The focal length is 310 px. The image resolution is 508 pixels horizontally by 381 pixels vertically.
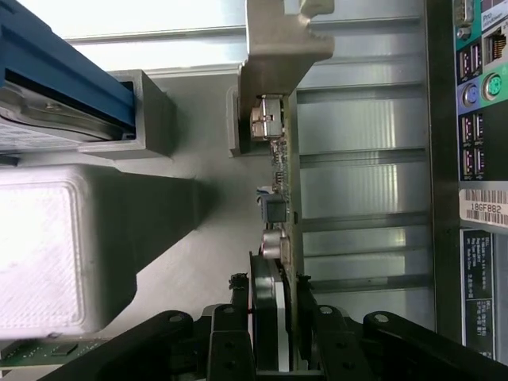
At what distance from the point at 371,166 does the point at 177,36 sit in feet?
0.475

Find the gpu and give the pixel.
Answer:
(292, 190)

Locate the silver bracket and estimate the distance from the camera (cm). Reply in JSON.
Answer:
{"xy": [278, 47], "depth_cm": 6.7}

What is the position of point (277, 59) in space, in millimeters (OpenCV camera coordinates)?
(6, -31, 72)

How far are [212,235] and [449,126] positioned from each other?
15.1 cm

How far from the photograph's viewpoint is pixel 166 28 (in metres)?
0.192

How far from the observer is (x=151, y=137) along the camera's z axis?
6.13 inches

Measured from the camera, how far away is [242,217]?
7.51 inches

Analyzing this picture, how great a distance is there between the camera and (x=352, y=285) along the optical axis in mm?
198

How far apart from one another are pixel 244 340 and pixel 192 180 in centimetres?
11.8

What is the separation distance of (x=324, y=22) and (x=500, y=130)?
114 millimetres

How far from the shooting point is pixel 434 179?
17.8 cm

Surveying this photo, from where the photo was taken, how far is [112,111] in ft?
0.425

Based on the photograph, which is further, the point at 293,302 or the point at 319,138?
the point at 319,138

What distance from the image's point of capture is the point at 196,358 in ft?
0.317

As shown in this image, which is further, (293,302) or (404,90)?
(404,90)

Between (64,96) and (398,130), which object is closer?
(64,96)

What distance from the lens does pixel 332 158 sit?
19.5 centimetres

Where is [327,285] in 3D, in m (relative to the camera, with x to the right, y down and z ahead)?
(0.047, 0.058, 0.199)
